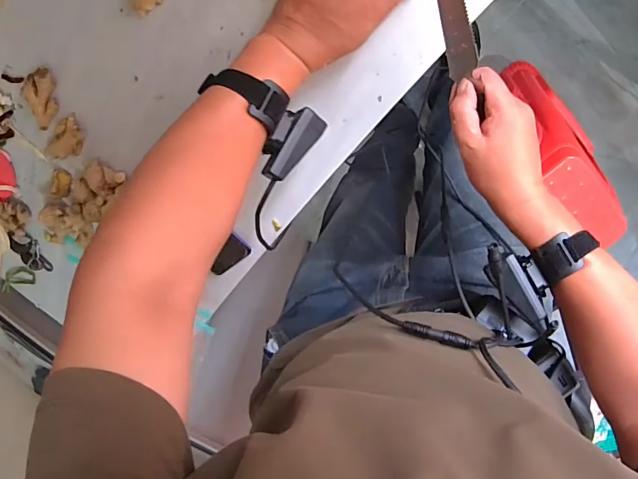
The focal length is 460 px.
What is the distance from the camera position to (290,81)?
14.81 inches

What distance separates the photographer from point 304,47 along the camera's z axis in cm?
37.0

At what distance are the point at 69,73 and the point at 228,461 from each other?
0.484 m

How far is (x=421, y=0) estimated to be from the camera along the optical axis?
0.382m

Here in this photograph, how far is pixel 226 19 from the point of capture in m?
0.425

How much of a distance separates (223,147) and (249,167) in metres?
0.030

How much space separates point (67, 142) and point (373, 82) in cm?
38.9

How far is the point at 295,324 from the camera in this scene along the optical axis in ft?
1.895

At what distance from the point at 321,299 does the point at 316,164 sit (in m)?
0.178

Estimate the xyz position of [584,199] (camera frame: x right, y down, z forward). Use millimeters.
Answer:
(559, -81, 846)

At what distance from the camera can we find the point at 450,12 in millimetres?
332

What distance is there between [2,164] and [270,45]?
49.5cm

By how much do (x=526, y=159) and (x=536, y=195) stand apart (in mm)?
33

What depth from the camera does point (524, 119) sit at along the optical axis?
0.359 metres

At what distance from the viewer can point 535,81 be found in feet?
3.549

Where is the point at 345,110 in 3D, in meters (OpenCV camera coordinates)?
(0.027, -0.135, 0.465)

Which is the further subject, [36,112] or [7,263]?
[7,263]

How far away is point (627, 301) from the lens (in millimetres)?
309

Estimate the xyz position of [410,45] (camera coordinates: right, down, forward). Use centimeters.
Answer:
(8.6, -18.8, 40.9)
